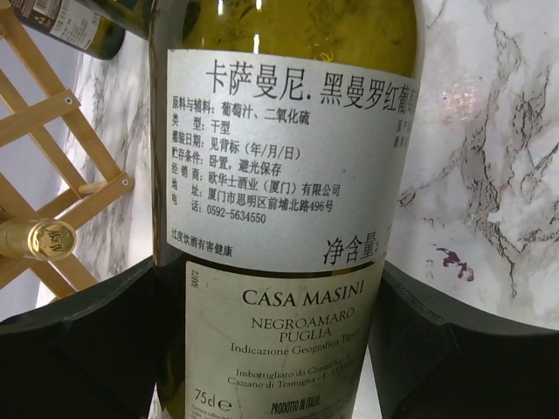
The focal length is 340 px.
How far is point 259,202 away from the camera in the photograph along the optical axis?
0.239 ft

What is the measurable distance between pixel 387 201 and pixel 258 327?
0.150 ft

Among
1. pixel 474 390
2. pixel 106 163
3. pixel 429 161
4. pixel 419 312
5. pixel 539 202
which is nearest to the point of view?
pixel 474 390

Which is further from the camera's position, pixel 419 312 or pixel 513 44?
pixel 513 44

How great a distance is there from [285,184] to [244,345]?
4.2cm

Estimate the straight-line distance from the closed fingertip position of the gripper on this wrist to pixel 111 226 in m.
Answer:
0.371

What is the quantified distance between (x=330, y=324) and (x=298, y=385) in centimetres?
1.9

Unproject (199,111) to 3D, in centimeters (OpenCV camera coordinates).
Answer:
(-1.7, -2.1, 7.1)

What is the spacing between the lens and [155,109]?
81mm

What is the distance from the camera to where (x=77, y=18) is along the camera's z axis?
1.463 ft

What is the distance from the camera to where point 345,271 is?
8.5cm

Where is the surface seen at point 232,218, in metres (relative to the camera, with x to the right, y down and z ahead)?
(-0.011, 0.001, 0.075)

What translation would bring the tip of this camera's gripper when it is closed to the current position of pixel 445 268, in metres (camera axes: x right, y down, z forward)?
(0.104, 0.014, 0.054)

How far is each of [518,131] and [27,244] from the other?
31.2cm

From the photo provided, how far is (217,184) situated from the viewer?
0.073 m

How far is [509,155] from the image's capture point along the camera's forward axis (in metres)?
0.191

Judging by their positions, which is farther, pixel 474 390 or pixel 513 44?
pixel 513 44

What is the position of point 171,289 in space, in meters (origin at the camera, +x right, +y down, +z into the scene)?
(-0.029, 0.020, 0.090)

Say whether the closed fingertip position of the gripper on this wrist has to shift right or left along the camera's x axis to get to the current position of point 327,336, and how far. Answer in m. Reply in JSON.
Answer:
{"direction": "right", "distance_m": 0.018}

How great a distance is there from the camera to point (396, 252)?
0.728ft

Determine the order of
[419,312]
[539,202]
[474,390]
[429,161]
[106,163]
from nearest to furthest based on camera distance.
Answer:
[474,390], [419,312], [539,202], [429,161], [106,163]

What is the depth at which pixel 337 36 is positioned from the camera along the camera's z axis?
67mm

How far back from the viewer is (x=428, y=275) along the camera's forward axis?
0.209 metres

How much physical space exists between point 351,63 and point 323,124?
0.044 ft

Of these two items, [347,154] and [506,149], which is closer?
[347,154]

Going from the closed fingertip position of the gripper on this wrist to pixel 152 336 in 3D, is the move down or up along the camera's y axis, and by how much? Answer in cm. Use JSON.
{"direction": "down", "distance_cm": 2.4}
